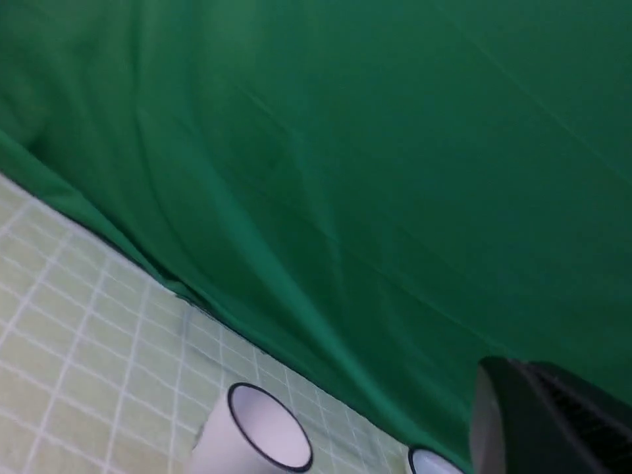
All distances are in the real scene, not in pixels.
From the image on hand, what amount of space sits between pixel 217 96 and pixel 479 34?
27.0 centimetres

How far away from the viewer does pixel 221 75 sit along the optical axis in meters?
0.596

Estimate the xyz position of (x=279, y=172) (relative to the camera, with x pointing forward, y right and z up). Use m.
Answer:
(0.639, -0.039, 0.070)

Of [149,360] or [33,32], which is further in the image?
[33,32]

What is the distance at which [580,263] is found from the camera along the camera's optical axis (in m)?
0.709

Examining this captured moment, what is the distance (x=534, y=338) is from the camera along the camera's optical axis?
73.7 cm

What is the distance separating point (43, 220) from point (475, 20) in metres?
0.465

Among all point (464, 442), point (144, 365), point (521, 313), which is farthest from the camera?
point (464, 442)

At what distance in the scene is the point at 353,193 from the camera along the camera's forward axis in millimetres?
656

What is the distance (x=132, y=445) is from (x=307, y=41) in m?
0.401

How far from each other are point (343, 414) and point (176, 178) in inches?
13.15

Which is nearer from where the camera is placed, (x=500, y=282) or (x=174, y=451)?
(x=174, y=451)

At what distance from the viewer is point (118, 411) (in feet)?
1.387

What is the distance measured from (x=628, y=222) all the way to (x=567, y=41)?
0.734ft

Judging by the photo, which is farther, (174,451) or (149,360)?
(149,360)

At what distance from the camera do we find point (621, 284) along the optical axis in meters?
0.723

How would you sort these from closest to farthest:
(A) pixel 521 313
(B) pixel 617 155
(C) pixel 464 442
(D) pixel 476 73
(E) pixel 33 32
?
(E) pixel 33 32 → (D) pixel 476 73 → (B) pixel 617 155 → (A) pixel 521 313 → (C) pixel 464 442

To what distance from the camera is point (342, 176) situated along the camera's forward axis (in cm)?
64.8

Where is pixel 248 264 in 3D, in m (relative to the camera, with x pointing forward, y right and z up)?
(0.657, -0.075, -0.030)

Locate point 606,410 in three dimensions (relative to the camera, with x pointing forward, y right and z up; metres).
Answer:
(0.098, 0.047, -0.028)

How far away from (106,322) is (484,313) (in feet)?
1.443

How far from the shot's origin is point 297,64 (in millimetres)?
596

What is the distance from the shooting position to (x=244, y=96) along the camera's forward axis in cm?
60.4
